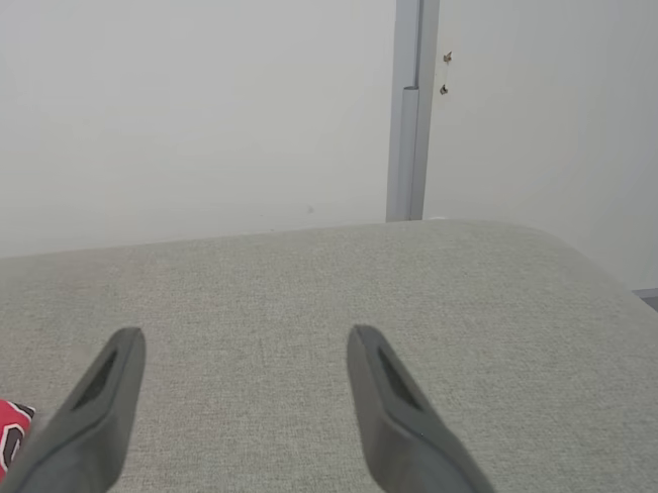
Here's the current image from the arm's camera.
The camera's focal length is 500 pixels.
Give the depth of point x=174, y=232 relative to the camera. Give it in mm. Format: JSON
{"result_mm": 660}
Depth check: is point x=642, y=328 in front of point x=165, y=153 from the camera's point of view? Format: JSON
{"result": true}
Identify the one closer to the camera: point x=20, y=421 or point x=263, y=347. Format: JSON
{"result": "point x=20, y=421"}
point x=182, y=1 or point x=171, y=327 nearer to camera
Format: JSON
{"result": "point x=171, y=327"}
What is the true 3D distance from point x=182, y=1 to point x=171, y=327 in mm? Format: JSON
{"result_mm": 410}
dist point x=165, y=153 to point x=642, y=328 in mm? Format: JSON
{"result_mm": 515}
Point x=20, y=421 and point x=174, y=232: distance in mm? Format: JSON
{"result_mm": 449}
